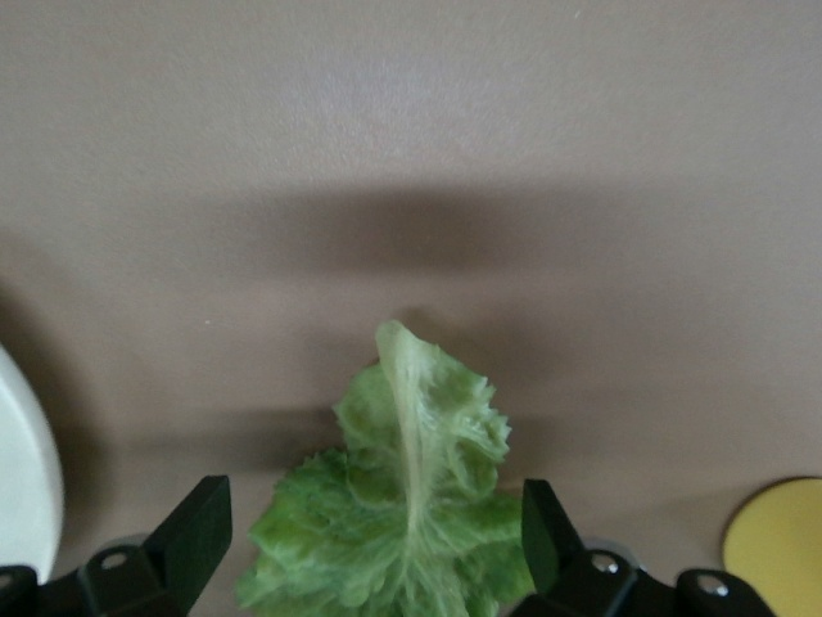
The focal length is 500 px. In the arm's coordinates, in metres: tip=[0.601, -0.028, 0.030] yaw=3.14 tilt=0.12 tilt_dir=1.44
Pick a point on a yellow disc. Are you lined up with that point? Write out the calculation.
Yellow disc: at (777, 546)
Where the gripper would land: (385, 460)
Gap right in the picture ~ 0.146 m
Gap up in the picture ~ -0.035 m
Picture right, in the arm's axes = (cos(yaw), sin(yaw)) = (cos(3.14), sin(3.14)) = (-1.000, 0.002)
Picture up, in the arm's axes = (-sin(yaw), cos(yaw)) = (-0.002, -1.000)
Move = gap right * picture right + gap up * picture up = 0.146 * (-1.000, 0.002) + (-0.035) * (-0.002, -1.000) = (-0.146, 0.035) m
Target = tip + move = (0.601, -0.028) + (-0.146, 0.035) = (0.455, 0.007) m
Length of the move = sqrt((-0.146)**2 + 0.035**2) = 0.150 m
Lined up (within 0.02 m)? 0.150 >= 0.02, so no
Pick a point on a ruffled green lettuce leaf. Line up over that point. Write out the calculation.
Ruffled green lettuce leaf: at (400, 516)
Where the gripper would land: (385, 460)
Gap right in the picture ~ 0.005 m
Gap up in the picture ~ -0.024 m
Picture right, in the arm's axes = (cos(yaw), sin(yaw)) = (cos(3.14), sin(3.14)) = (-1.000, 0.002)
Picture up, in the arm's axes = (-sin(yaw), cos(yaw)) = (-0.002, -1.000)
Move = gap right * picture right + gap up * picture up = 0.005 * (-1.000, 0.002) + (-0.024) * (-0.002, -1.000) = (-0.005, 0.024) m
Target = tip + move = (0.601, -0.028) + (-0.005, 0.024) = (0.596, -0.004) m
Length of the move = sqrt((-0.005)**2 + 0.024**2) = 0.025 m
Lined up before the move (within 0.02 m)? 0.025 >= 0.02, so no
